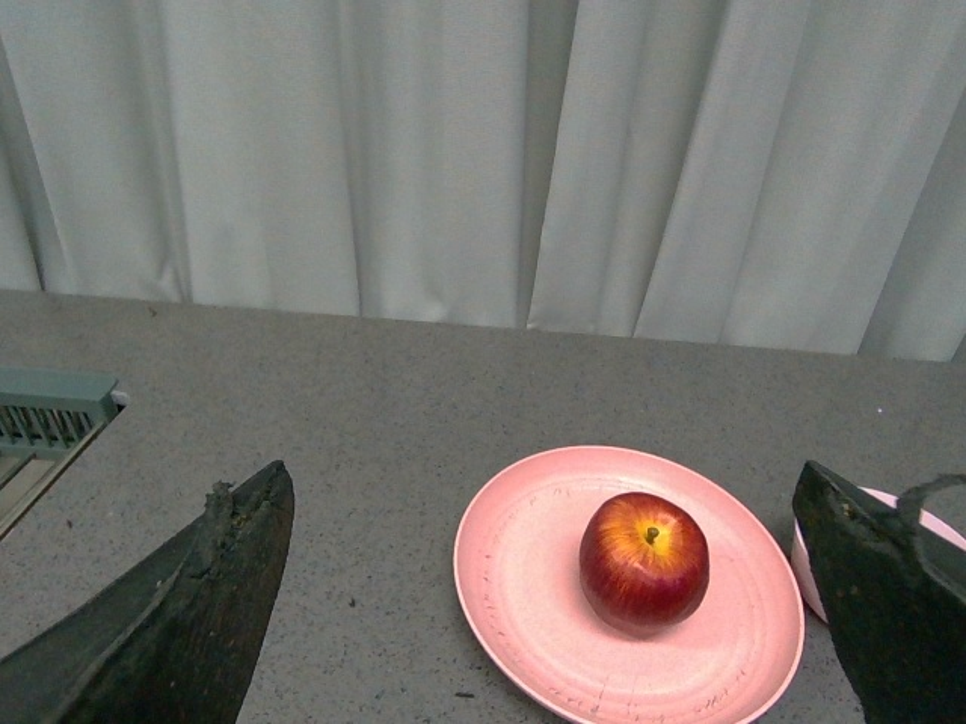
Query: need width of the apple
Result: Around 7.5 cm.
